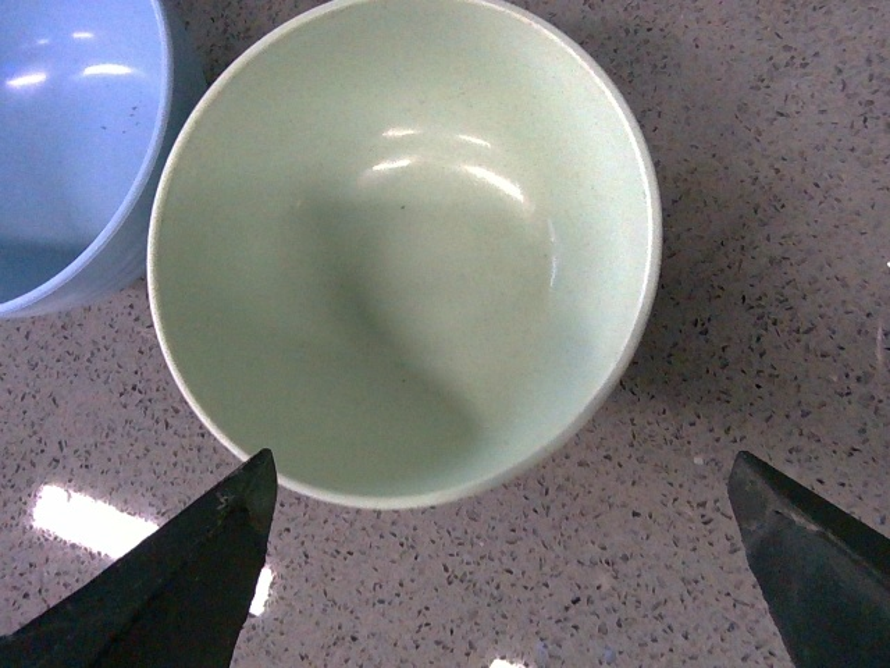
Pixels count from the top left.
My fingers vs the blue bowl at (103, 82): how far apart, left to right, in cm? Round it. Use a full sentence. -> Measured sideways from the fingers, the position of the blue bowl at (103, 82) is 15 cm left.
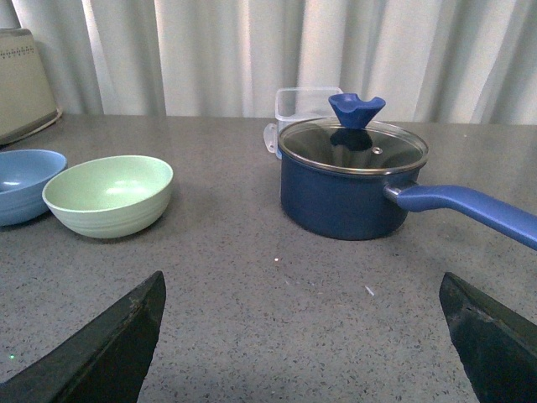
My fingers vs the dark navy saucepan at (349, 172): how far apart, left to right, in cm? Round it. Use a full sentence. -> Measured sideways from the fingers, the position of the dark navy saucepan at (349, 172) is 7 cm right.
